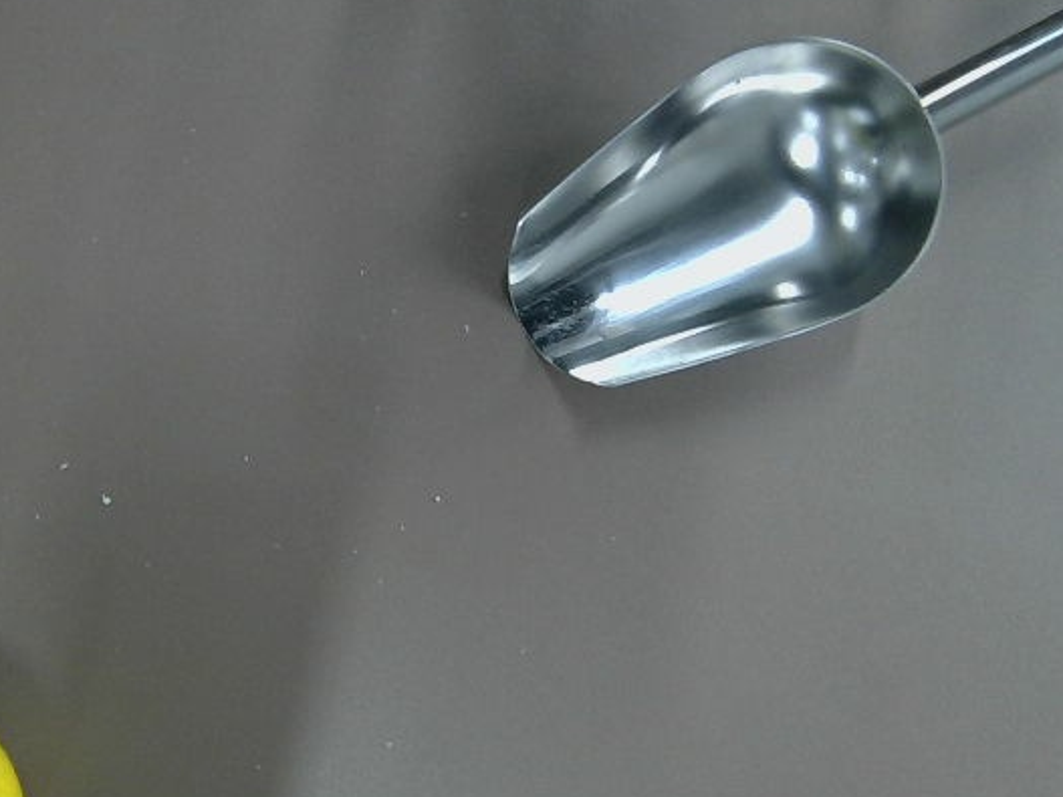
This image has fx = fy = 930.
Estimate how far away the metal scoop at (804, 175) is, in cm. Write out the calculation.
Real size ≈ 9.9 cm
Opposite edges: (762, 47), (850, 313)
Apparent size = √((850 − 762)² + (313 − 47)²) = 280 px
Distance = focal length × real size / apparent size = 930 × 9.9 / 280 = 32.9 cm
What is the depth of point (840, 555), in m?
0.340
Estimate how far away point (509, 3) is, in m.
0.356
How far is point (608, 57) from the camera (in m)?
0.356
